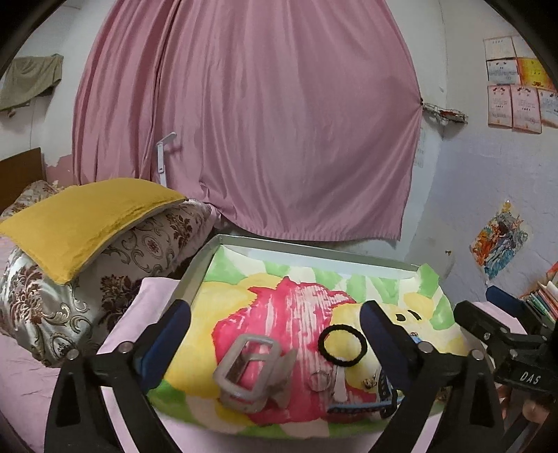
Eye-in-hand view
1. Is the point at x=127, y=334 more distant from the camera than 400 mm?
No
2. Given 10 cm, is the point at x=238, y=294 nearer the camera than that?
No
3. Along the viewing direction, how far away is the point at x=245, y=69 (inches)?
The camera is 35.0 in from the point at x=245, y=69.
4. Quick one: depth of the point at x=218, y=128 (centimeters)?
Around 105.1 cm.
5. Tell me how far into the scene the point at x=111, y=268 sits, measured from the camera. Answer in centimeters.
38.9 cm, roughly.
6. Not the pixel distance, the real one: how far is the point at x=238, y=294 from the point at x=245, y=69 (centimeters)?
It comes to 121.2 cm.
